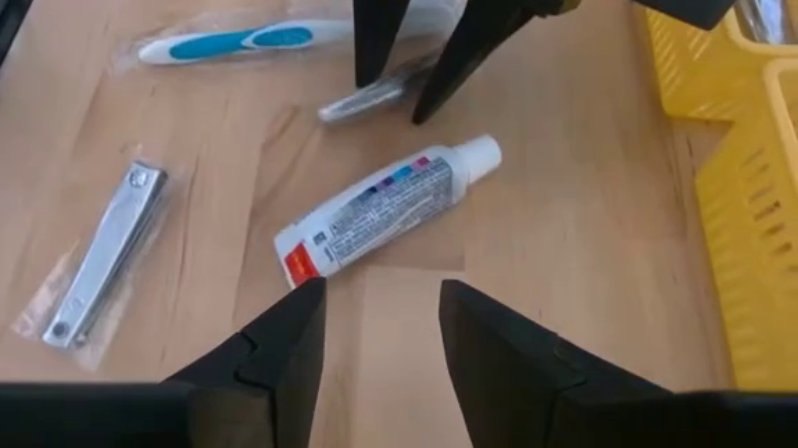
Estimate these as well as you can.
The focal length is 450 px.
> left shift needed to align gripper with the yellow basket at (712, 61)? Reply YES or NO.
NO
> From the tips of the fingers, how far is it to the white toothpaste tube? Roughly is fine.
~7 cm
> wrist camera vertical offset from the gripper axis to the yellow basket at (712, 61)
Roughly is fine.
5 cm up
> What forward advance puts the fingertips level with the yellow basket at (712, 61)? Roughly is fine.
~9 cm
